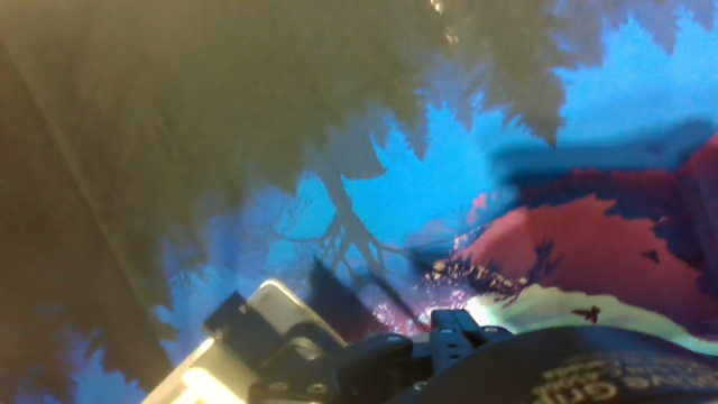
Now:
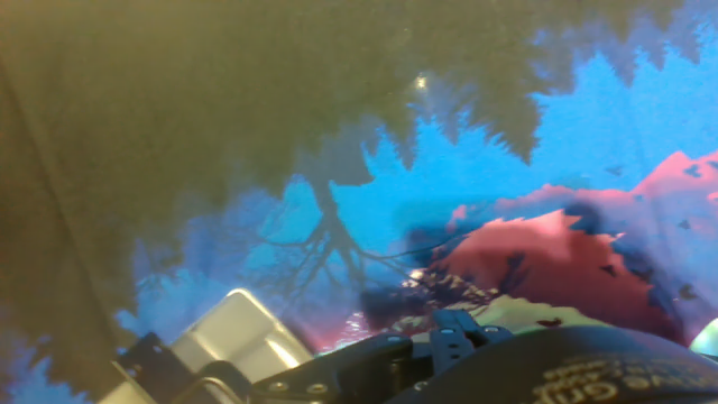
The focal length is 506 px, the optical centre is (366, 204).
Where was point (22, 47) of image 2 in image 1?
[35, 60]
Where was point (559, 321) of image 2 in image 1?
[597, 310]
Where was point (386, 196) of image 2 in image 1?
[400, 189]
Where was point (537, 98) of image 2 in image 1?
[561, 73]
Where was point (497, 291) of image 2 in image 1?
[526, 280]
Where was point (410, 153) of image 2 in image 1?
[421, 142]
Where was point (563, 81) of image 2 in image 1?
[590, 52]
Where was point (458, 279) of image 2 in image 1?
[483, 270]
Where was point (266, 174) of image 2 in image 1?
[278, 172]
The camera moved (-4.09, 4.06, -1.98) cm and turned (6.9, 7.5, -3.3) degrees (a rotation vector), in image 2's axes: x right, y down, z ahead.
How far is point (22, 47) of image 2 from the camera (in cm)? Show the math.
Match in image 1: (35, 60)
Lens distortion: small
With the camera's turn undone = (35, 60) rotated by (-6.9, -7.5, 3.3) degrees = (-48, 91)
Parallax in x = -48 - 22 = -70 px
Pixels from centre = -48 - 366 = -414 px
Depth = (focal length * move right - pixels from centre * move ahead) / parallax = (506 * (-4.09) - (-414) * (-1.98)) / (-70) = (-2069.54 - 819.72) / (-70) = -2889.26 / (-70) = 41.3 cm
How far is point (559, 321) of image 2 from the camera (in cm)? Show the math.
Match in image 1: (597, 310)
Lens distortion: small
With the camera's turn undone = (597, 310) rotated by (-6.9, -7.5, 3.3) degrees = (519, 380)
Parallax in y = 380 - 321 = 59 px
Pixels from centre = 380 - 204 = 176 px
Depth = (focal length * move down - pixels from centre * move ahead) / parallax = (506 * 4.06 - 176 * (-1.98)) / 59 = (2054.36 - (-348.48)) / 59 = 2402.84 / 59 = 40.7 cm
